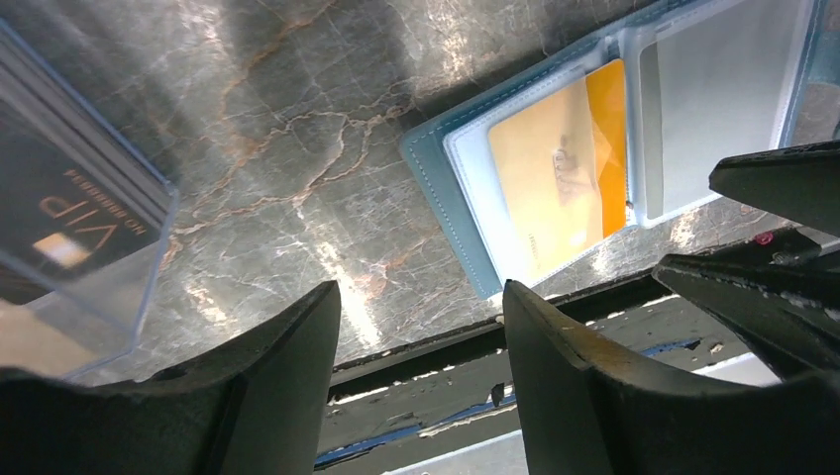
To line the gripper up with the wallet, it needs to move 11cm to the right.
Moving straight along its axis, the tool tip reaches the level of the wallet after 7cm.
